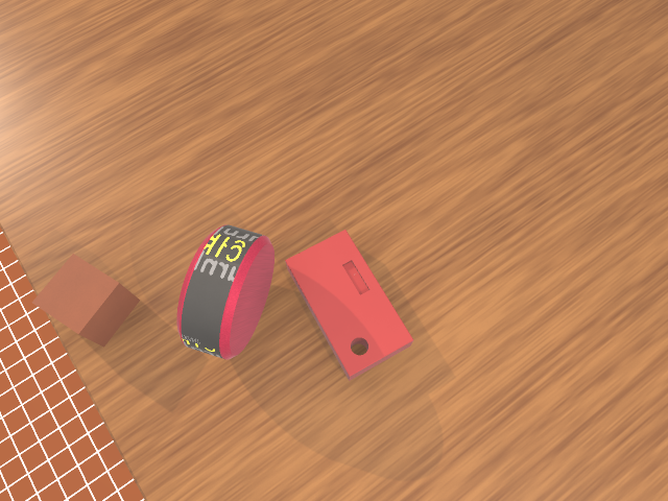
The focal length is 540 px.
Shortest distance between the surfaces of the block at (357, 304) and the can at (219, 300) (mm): 9 mm
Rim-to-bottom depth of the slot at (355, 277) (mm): 3 mm
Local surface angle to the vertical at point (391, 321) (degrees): 90 deg
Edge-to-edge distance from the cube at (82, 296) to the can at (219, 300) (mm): 56 mm
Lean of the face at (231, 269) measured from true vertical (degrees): 86 deg
